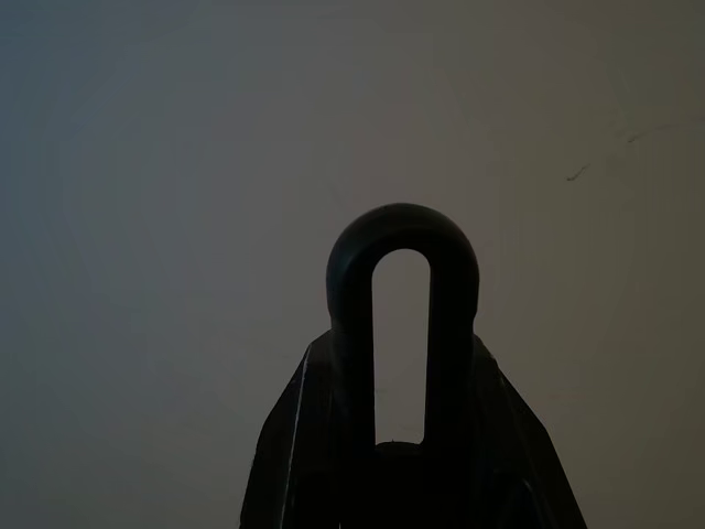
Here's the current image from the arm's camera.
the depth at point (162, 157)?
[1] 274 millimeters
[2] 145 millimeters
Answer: 1
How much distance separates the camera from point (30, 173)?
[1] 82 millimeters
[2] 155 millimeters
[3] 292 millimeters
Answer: 3
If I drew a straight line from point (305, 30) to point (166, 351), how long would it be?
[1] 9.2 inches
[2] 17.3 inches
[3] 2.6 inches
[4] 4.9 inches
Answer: 1
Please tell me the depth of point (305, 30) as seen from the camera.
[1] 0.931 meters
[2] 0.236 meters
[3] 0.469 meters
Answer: 2
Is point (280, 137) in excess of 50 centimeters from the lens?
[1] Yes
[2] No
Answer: 2
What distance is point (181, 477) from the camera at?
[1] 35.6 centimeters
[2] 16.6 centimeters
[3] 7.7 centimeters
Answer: 1
